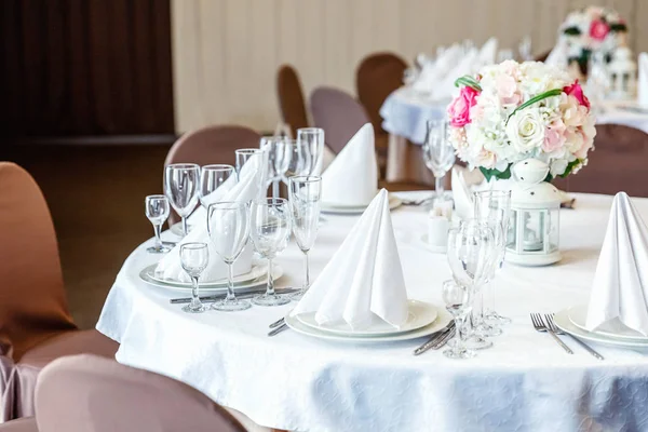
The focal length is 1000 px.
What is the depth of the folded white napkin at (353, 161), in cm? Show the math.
Endpoints: (365, 124), (365, 207)
Physical span ≈ 23.2 cm
Span in the image = 207 − 124 = 83 px
Distance from the camera = focal length × physical span ÷ span in the image = 1000 × 23.2 ÷ 83 = 279.5 cm
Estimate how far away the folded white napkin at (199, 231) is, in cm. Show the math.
Endpoints: (261, 152), (169, 280)
Physical span ≈ 34.0 cm
Span in the image = √((261 − 169)² + (280 − 152)²) = 158 px
Distance from the camera = focal length × physical span ÷ span in the image = 1000 × 34.0 ÷ 158 = 215.2 cm
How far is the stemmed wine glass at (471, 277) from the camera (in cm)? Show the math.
Endpoints: (471, 219), (471, 350)
Physical span ≈ 22.5 cm
Span in the image = 350 − 219 = 131 px
Distance from the camera = focal length × physical span ÷ span in the image = 1000 × 22.5 ÷ 131 = 171.8 cm
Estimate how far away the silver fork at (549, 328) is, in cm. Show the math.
Endpoints: (530, 313), (573, 353)
Physical span ≈ 10.9 cm
Span in the image = √((573 − 530)² + (353 − 313)²) = 59 px
Distance from the camera = focal length × physical span ÷ span in the image = 1000 × 10.9 ÷ 59 = 184.7 cm
